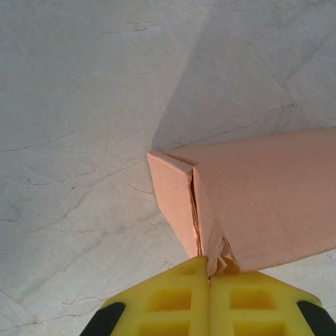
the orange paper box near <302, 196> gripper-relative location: Right 34 millimetres, then up 19 millimetres, then forward 18 millimetres.
